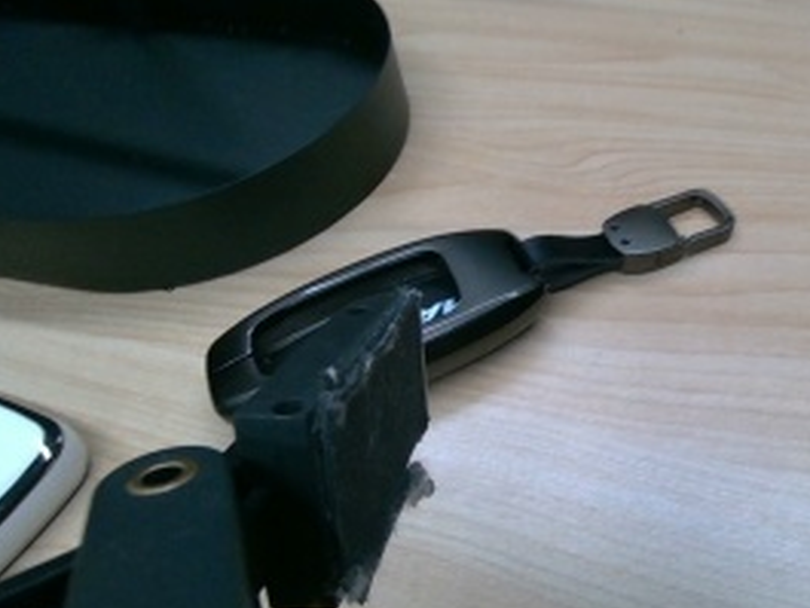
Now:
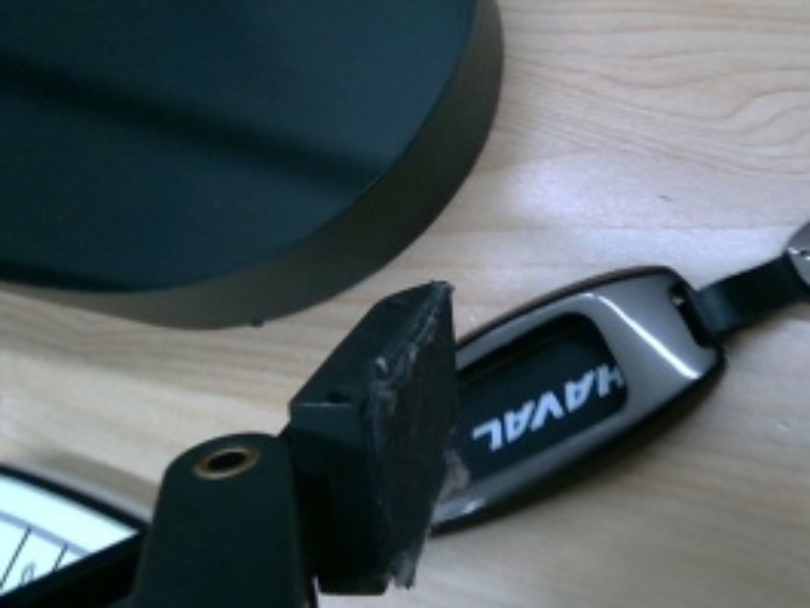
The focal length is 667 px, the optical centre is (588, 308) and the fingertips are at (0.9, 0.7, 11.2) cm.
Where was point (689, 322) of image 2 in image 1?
[518, 261]
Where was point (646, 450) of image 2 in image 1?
[477, 368]
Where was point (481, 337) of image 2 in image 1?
[342, 272]
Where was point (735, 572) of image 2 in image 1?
[547, 460]
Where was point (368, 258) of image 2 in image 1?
[274, 235]
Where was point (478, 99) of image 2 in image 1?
[379, 137]
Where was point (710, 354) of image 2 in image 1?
[531, 280]
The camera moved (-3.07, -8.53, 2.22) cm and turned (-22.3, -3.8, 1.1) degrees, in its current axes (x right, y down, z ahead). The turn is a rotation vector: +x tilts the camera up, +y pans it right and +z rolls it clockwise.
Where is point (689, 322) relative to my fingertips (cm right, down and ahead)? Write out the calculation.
Same point in image 1: (518, 261)
Lens distortion: small
With the camera's turn undone = (518, 261) rotated by (22.3, 3.8, -1.1) degrees = (554, -20)
Shift in y = -20 - 322 = -342 px
Pixels from centre = -20 - 308 = -328 px
Depth = (focal length * move down - pixels from centre * move ahead) / shift = (667 * (-8.53) - (-328) * 2.22) / (-342) = (-5689.51 - (-728.16)) / (-342) = -4961.35 / (-342) = 14.5 cm
Right of the camera = (x - centre x) * depth / focal length = (689 - 588) * 14.5 / 667 = 2.2 cm
Down from the camera = (y - centre y) * depth / focal length = (322 - 308) * 14.5 / 667 = 0.3 cm
From the fingertips = (right, down, depth) - fingertips = (2.2, 0.3, 14.5) - (0.9, 0.7, 11.2) = (1.3, -0.4, 3.3) cm
Would closing now pinch that exact spot? no
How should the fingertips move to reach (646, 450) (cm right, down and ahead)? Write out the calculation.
Same point in image 1: (477, 368)
Lens distortion: small
With the camera's turn undone = (477, 368) rotated by (22.3, 3.8, -1.1) degrees = (518, 104)
Shift in y = 104 - 450 = -346 px
Pixels from centre = 104 - 308 = -204 px
Depth = (focal length * move down - pixels from centre * move ahead) / shift = (667 * (-8.53) - (-204) * 2.22) / (-346) = (-5689.51 - (-452.88)) / (-346) = -5236.63 / (-346) = 15.1 cm
Right of the camera = (x - centre x) * depth / focal length = (646 - 588) * 15.1 / 667 = 1.3 cm
Down from the camera = (y - centre y) * depth / focal length = (450 - 308) * 15.1 / 667 = 3.2 cm
From the fingertips = (right, down, depth) - fingertips = (1.3, 3.2, 15.1) - (0.9, 0.7, 11.2) = (0.4, 2.5, 3.9) cm
Would closing now pinch that exact spot? no
